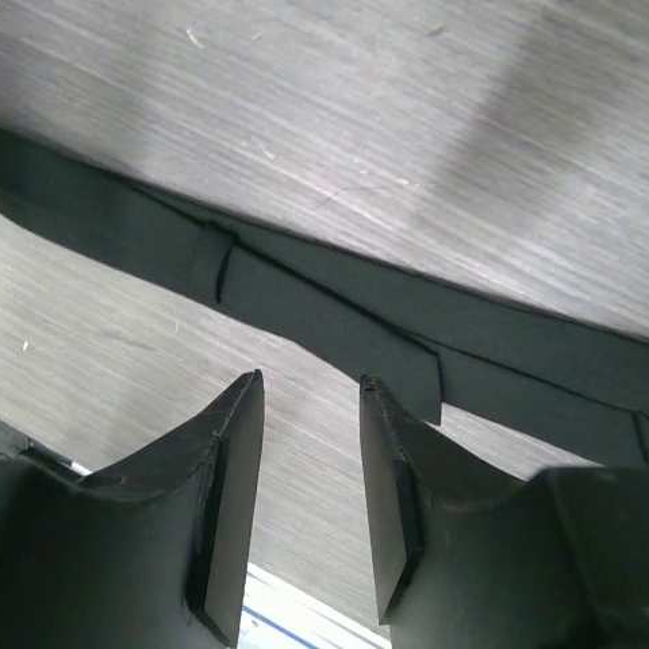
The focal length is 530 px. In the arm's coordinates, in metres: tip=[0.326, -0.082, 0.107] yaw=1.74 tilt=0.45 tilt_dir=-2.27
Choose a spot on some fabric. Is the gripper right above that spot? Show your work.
Fabric: pixel (611, 398)
Spot straight below the gripper: (378, 258)
Offset right in the image: about 0.103 m
Offset up in the image: about -0.047 m
Image right, in the arm's axes = (cos(yaw), sin(yaw)) = (cos(1.74), sin(1.74)) = (-0.168, 0.986)
Image up, in the arm's axes = (-sin(yaw), cos(yaw)) = (-0.986, -0.168)
Move = offset right * image right + offset up * image up = 0.103 * (-0.168, 0.986) + (-0.047) * (-0.986, -0.168) = (0.029, 0.109) m
Target = tip + move = (0.326, -0.082) + (0.029, 0.109) = (0.355, 0.027) m
Length of the move = sqrt(0.029^2 + 0.109^2) = 0.113 m
Lined up (within 0.02 m)? 0.113 >= 0.02, so no
